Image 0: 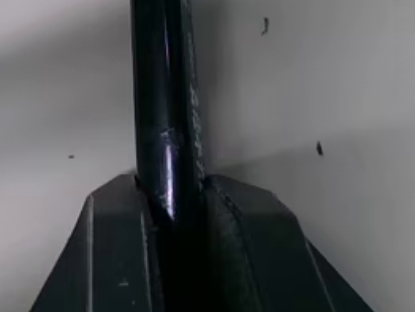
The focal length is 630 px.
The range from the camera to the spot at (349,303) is 0.07 m.
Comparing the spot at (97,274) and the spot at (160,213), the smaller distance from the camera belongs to the spot at (97,274).
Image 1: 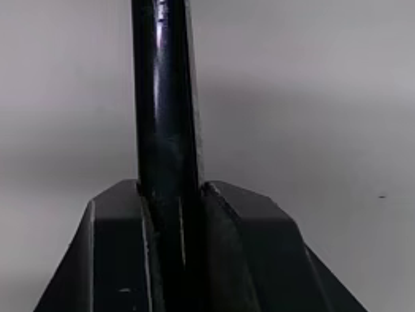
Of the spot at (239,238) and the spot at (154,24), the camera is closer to the spot at (239,238).
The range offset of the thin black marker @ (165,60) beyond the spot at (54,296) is 0.03 m.
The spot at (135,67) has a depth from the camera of 0.10 m.
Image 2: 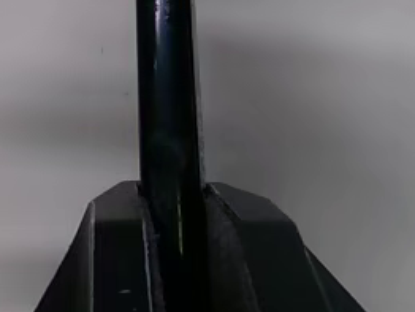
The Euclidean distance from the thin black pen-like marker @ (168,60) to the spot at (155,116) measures 0.01 m.
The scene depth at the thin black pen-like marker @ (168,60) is 0.10 m.
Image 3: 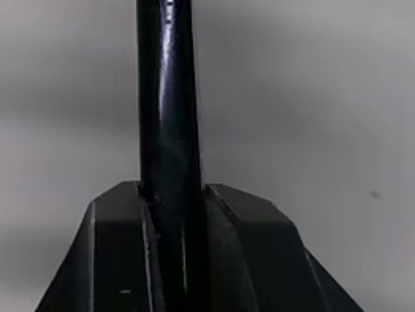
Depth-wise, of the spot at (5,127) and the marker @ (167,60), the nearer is the marker @ (167,60).
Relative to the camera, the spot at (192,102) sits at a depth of 0.10 m.
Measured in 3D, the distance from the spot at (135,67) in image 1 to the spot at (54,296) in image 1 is 0.05 m.
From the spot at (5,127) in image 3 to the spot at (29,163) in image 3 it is 0.01 m.
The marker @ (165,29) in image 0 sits 0.10 m from the camera.
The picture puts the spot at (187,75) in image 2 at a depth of 0.10 m.
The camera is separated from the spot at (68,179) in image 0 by 0.10 m.
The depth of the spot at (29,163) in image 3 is 0.16 m.
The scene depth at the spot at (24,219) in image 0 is 0.10 m.
